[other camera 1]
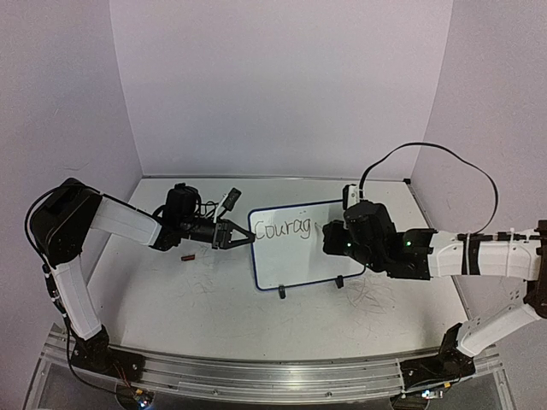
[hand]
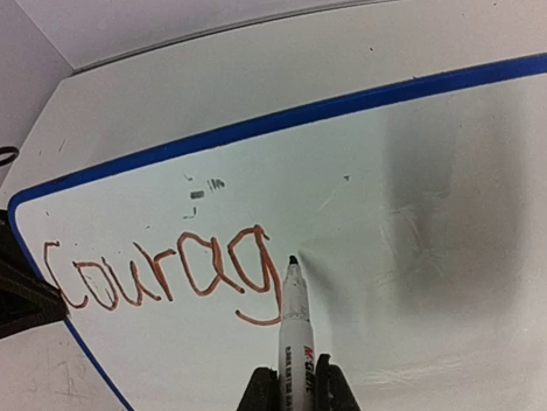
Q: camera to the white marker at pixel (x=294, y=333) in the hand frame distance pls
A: 10.3 centimeters.
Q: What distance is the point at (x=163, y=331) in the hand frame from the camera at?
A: 19.6 centimeters.
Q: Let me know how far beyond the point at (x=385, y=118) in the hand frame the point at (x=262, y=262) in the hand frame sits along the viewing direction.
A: 3.9 centimeters.
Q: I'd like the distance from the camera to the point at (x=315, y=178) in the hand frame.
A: 13.5 centimeters.
